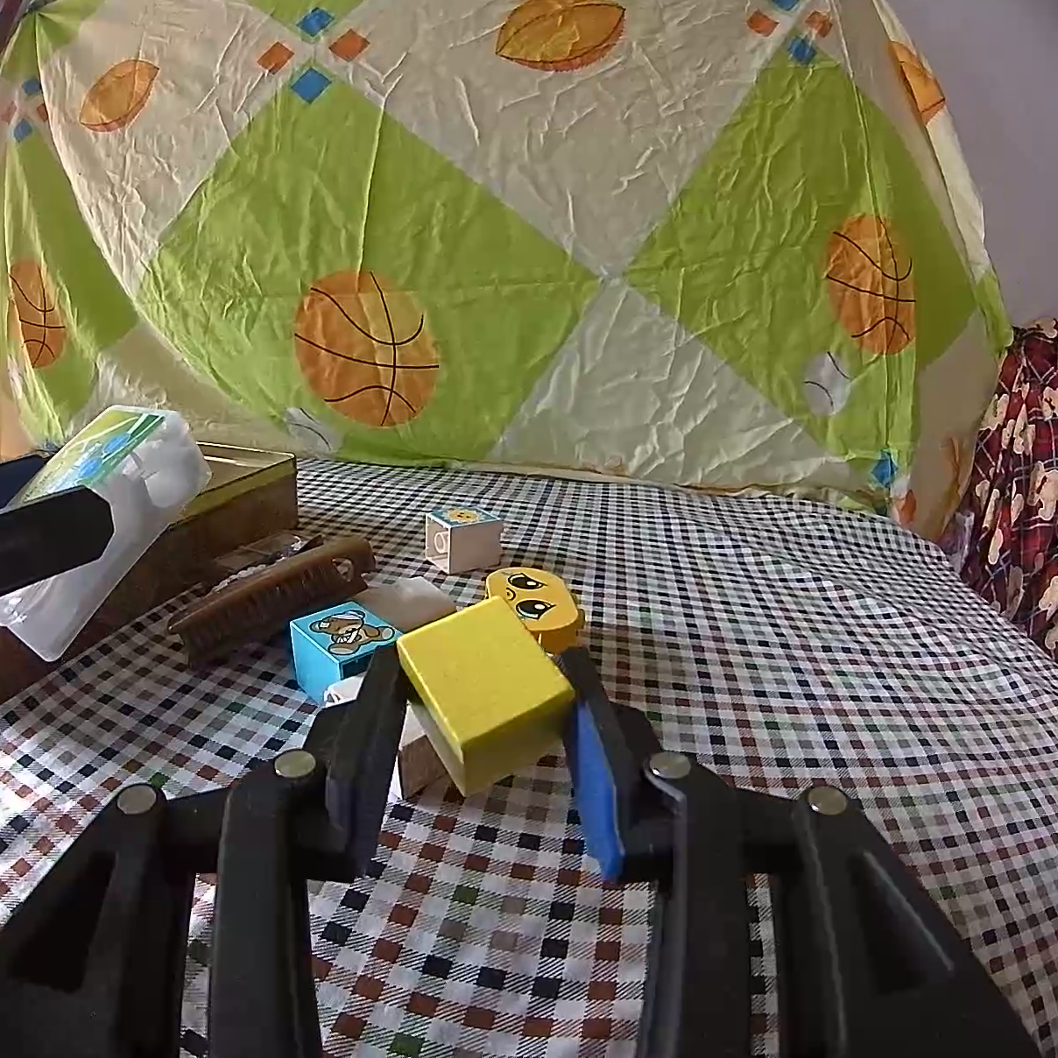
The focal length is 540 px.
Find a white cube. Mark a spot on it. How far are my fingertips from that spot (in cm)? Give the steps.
Where the fingertips would meet: pixel (482, 670), depth: about 12.9 cm
White cube: pixel (463, 538), depth: about 32.8 cm
Forward = object depth - fingertip depth = 32.8 - 12.9 = 19.9 cm
Right of the fingertips: about -1.0 cm
Down from the fingertips: about -2.7 cm
Straight-line distance = sqrt(forward^2 + right^2 + down^2) = sqrt(19.9^2 + (-1.0)^2 + (-2.7)^2) = 20.1 cm
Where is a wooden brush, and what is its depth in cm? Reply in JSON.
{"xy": [271, 599], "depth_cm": 22.4}
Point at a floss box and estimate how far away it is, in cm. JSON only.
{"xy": [122, 481], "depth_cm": 11.8}
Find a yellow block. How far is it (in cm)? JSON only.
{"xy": [485, 682], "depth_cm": 9.7}
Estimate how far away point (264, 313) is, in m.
0.51
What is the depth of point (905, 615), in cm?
27.5
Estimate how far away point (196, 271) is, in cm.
49.4
